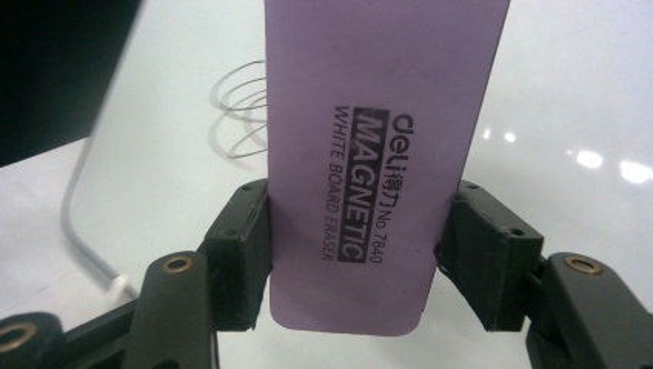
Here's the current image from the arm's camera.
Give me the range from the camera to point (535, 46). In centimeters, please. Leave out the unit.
15.8
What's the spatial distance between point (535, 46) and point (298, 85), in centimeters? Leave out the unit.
13.9
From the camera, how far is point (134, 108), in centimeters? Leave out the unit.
28.5
